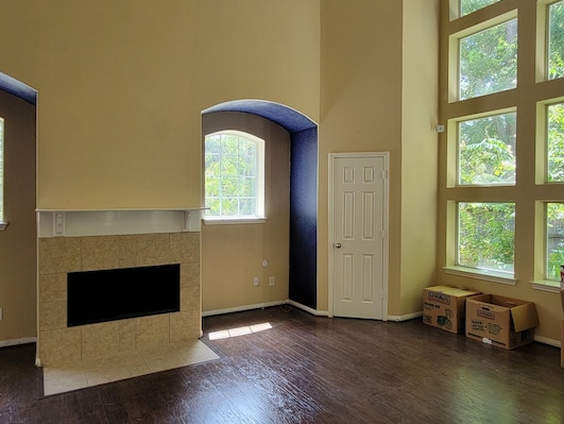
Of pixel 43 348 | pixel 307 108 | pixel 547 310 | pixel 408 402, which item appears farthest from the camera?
pixel 307 108

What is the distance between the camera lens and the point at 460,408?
9.34ft

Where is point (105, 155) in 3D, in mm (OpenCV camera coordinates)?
(-1742, -556, 3713)

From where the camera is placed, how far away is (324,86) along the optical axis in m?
4.98

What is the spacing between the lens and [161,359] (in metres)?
3.63

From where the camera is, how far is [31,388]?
304 centimetres

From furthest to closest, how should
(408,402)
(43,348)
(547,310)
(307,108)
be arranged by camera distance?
(307,108) → (547,310) → (43,348) → (408,402)

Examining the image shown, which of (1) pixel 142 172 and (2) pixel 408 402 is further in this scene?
(1) pixel 142 172

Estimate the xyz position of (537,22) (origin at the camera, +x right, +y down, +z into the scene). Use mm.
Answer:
(2716, -2011, 4109)

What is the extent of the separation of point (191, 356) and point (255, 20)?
3798 millimetres

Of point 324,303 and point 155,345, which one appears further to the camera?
point 324,303

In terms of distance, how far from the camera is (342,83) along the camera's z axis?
489 centimetres

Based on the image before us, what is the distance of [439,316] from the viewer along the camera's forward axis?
15.0 ft

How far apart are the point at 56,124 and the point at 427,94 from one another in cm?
426

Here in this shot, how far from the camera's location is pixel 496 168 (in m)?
4.59

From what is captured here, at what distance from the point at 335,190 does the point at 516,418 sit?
9.61 feet

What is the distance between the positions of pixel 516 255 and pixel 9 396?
503 centimetres

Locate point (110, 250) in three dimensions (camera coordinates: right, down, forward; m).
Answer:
(-1.70, 0.38, 3.75)

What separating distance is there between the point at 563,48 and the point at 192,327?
4.91 m

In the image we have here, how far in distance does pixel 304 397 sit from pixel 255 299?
2.46 metres

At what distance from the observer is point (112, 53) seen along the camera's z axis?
3699 millimetres

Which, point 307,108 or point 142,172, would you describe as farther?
point 307,108

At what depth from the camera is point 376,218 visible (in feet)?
15.8
